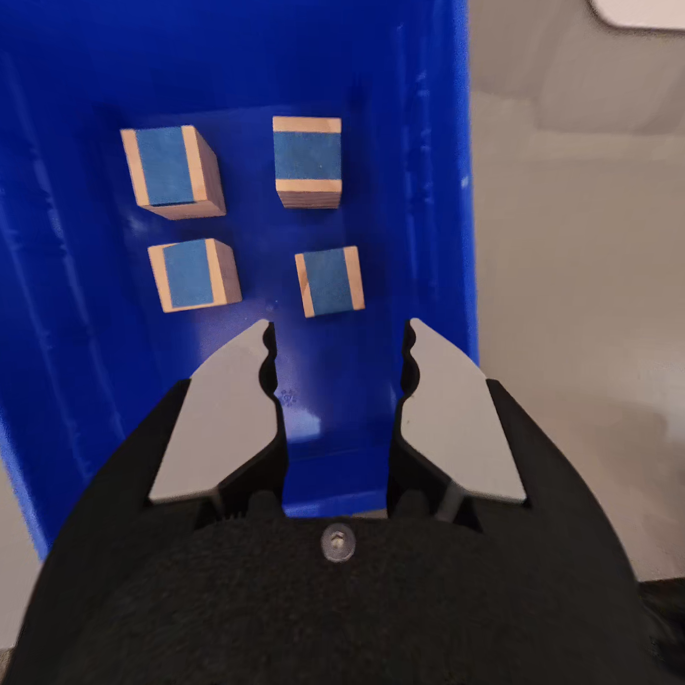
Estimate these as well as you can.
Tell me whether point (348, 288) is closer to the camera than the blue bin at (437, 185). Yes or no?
no
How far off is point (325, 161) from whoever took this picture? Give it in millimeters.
167 mm
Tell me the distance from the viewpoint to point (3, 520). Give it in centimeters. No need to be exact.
23 cm
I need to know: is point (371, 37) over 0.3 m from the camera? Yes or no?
no
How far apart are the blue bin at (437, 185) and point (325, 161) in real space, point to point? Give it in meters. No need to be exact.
0.07 m
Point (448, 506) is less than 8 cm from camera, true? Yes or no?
yes
